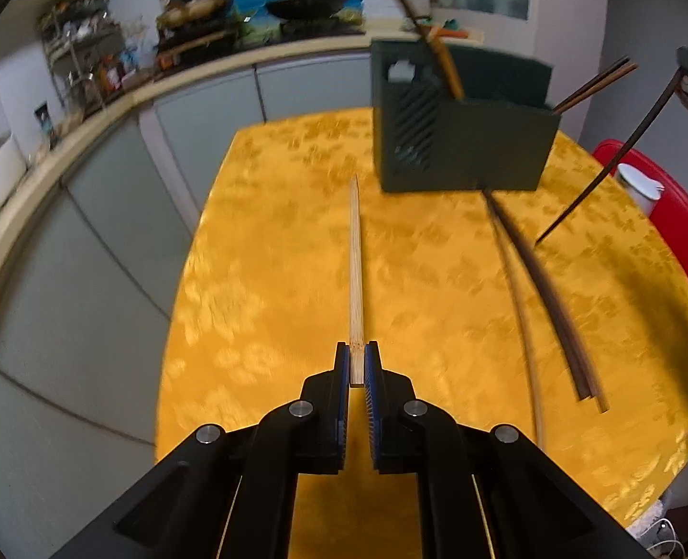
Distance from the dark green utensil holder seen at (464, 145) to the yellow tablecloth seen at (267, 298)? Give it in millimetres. I'd say 243 mm.
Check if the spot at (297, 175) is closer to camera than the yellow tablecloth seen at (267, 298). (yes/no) No.
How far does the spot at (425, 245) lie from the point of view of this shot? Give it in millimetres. It's 267 mm away.
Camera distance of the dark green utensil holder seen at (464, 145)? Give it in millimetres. The camera is 263 mm from the dark green utensil holder seen at (464, 145).
